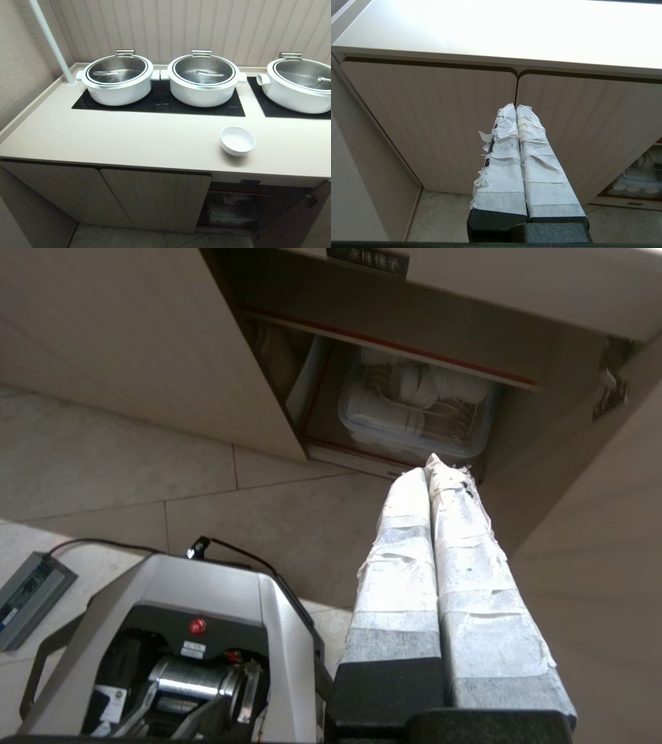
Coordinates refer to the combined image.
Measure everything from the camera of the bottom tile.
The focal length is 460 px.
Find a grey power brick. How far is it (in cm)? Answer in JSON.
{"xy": [21, 599], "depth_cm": 105.5}
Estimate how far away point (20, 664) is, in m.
1.08
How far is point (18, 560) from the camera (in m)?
1.11
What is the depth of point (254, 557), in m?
1.14
